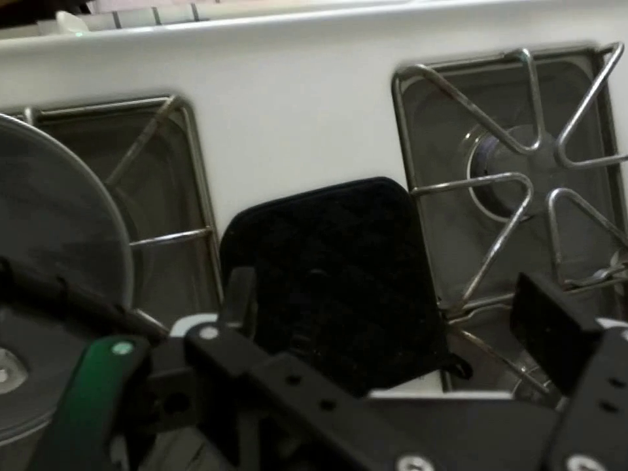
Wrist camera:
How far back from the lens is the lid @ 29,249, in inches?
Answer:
roughly 9.6 in
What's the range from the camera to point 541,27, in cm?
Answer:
roughly 44.9 cm
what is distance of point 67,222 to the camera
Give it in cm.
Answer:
roughly 24.4 cm
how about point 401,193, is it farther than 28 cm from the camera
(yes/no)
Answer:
yes
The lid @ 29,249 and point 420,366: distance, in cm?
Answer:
roughly 30.7 cm
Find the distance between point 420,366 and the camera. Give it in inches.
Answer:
roughly 16.1 in
